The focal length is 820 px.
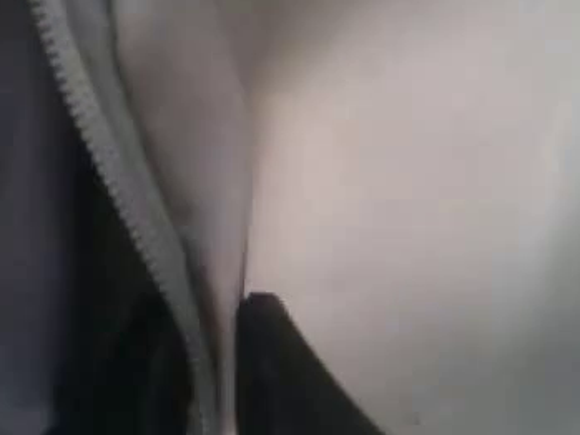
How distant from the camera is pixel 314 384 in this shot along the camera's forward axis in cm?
9.3

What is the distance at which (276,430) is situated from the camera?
0.276 ft

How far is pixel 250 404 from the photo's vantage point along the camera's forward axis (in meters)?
0.10

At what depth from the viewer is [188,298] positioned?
110 millimetres

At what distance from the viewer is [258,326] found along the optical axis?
10.5cm

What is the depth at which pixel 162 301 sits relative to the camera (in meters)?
0.11
